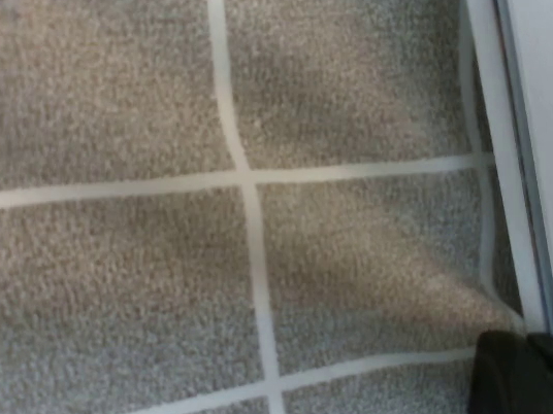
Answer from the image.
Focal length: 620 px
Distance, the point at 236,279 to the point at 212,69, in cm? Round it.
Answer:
Straight line: 4 cm.
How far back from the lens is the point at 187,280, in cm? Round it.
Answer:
Roughly 11 cm from the viewpoint.
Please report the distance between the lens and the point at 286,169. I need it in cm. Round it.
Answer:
The point at 286,169 sits about 12 cm away.
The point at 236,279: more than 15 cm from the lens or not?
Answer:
Nope.
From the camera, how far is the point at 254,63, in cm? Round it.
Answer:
Depth: 12 cm.
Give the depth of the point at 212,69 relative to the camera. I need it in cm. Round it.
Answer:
Estimated at 11 cm.
